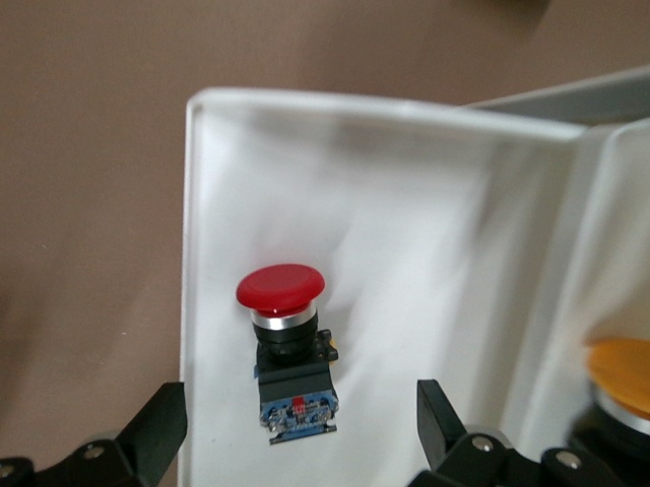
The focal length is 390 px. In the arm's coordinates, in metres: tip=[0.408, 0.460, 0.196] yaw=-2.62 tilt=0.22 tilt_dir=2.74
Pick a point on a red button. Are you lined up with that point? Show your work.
Red button: at (282, 305)
Spot straight below the gripper: (298, 362)
Offset right in the image ≈ -0.006 m
Offset up in the image ≈ 0.034 m
Image right, in the arm's axes = (cos(yaw), sin(yaw)) = (cos(-2.62), sin(-2.62)) = (-0.867, -0.498)
Image up, in the arm's axes = (-sin(yaw), cos(yaw)) = (0.498, -0.867)
Move = offset right · image right + offset up · image up = -0.006 · (-0.867, -0.498) + 0.034 · (0.498, -0.867) = (0.022, -0.026) m
New position = tip + move = (0.408, 0.460) + (0.022, -0.026) = (0.430, 0.434) m
Distance to move = √(0.022² + (-0.026)²) = 0.034 m
Lined up (within 0.02 m)? 0.034 ≥ 0.02, so no
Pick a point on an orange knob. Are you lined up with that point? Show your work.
Orange knob: at (622, 369)
Spot straight below the gripper: (298, 362)
Offset right in the image ≈ 0.199 m
Offset up in the image ≈ -0.039 m
Image right, in the arm's axes = (cos(yaw), sin(yaw)) = (cos(-2.62), sin(-2.62)) = (-0.867, -0.498)
Image up, in the arm's axes = (-sin(yaw), cos(yaw)) = (0.498, -0.867)
Move = offset right · image right + offset up · image up = 0.199 · (-0.867, -0.498) + (-0.039) · (0.498, -0.867) = (-0.192, -0.065) m
New position = tip + move = (0.408, 0.460) + (-0.192, -0.065) = (0.216, 0.395) m
Distance to move = √((-0.192)² + (-0.065)²) = 0.203 m
Lined up (within 0.02 m)? 0.203 ≥ 0.02, so no
